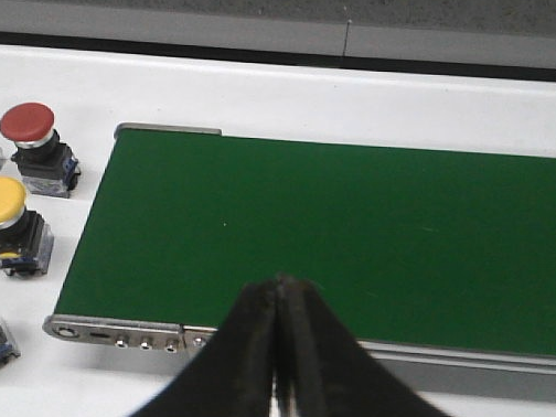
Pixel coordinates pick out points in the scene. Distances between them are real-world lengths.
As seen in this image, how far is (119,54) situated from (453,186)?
36.2 cm

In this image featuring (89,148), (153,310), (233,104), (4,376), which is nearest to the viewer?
(153,310)

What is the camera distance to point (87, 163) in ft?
1.531

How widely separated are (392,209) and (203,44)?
29.0 centimetres

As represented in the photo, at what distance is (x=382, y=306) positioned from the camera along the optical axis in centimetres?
32.1

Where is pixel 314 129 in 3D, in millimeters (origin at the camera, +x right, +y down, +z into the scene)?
(34, -73, 498)

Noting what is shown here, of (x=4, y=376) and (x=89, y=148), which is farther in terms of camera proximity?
(x=89, y=148)

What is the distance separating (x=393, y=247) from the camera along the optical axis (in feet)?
1.132

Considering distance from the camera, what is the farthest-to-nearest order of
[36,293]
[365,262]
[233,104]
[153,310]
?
[233,104] → [36,293] → [365,262] → [153,310]

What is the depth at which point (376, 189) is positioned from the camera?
37.3 centimetres

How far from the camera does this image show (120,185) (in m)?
0.370

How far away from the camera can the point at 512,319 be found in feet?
1.041

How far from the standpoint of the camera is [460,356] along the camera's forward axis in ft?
1.011

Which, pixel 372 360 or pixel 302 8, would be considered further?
pixel 302 8

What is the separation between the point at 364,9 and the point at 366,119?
0.099 meters

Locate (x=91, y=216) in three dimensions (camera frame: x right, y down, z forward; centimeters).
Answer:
(-12.2, 0.5, 35.5)

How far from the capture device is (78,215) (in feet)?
1.430

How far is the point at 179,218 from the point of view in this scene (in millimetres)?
356

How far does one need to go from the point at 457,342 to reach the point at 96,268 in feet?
0.706

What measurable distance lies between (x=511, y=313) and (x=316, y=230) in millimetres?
124

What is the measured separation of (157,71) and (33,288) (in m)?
0.247

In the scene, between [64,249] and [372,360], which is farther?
[64,249]

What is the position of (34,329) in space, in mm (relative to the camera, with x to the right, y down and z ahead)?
(-168, 83, 380)
